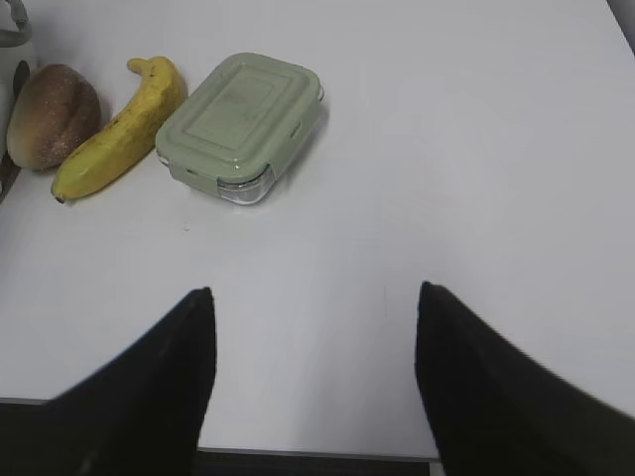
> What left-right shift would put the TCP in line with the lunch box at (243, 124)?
left 5.2 centimetres
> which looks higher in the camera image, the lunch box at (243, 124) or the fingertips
the lunch box at (243, 124)
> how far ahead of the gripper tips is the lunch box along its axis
29.1 centimetres
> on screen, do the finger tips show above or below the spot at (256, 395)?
above
